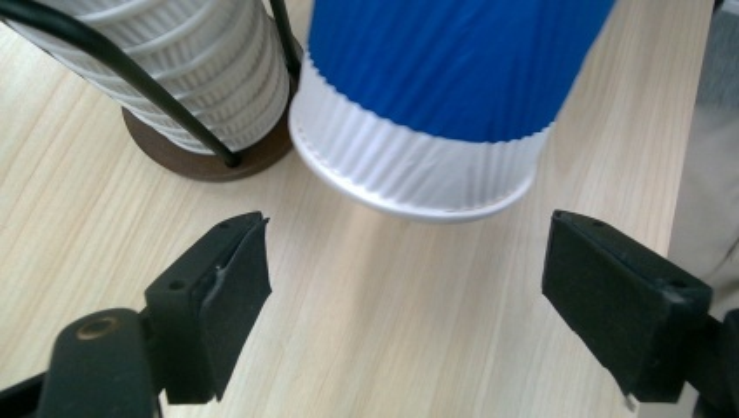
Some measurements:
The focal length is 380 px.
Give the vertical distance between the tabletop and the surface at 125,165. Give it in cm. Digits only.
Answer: 0.0
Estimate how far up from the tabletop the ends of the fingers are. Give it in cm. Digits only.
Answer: 9.8
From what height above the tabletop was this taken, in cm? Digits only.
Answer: 21.1
